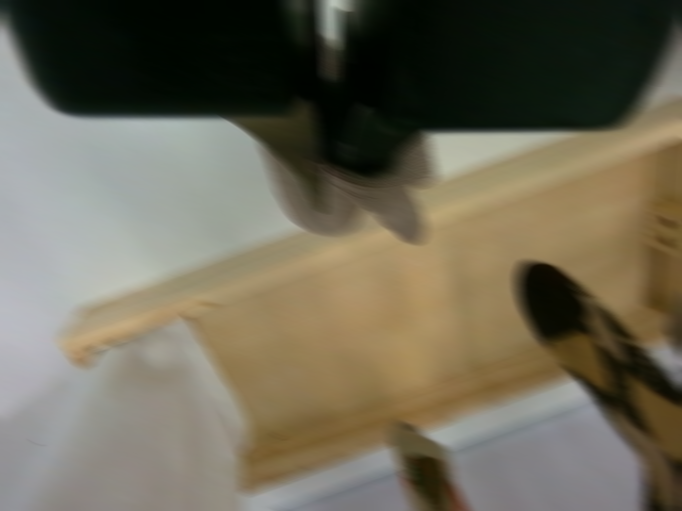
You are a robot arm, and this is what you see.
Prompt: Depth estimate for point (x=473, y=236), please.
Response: 39.4 cm.

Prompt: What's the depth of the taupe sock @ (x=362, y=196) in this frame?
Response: 11.7 cm.

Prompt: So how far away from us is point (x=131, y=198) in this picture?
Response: 33.4 cm.

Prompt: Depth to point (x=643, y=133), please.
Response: 32.5 cm.

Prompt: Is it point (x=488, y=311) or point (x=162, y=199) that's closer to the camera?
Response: Point (x=162, y=199).

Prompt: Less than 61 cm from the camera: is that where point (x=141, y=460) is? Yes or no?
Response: Yes.

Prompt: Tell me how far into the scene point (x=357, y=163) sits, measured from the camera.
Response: 9.9 cm.

